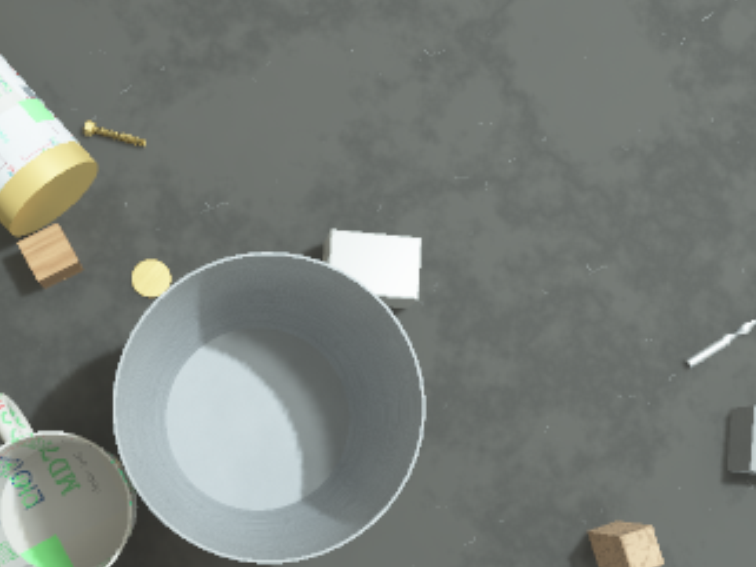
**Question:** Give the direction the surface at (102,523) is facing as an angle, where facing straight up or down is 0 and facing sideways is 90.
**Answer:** 0°

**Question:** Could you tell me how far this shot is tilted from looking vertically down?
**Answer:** 15°

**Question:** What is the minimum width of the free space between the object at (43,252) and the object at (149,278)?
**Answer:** 3 centimeters

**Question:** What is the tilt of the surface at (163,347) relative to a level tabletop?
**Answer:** 79°

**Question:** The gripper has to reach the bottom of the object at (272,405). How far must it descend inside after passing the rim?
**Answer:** 12 centimeters

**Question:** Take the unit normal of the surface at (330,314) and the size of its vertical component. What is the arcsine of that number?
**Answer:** 10°

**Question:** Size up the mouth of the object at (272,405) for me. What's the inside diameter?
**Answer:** 15 centimeters

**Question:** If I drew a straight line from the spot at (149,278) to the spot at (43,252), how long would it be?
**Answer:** 6 centimeters

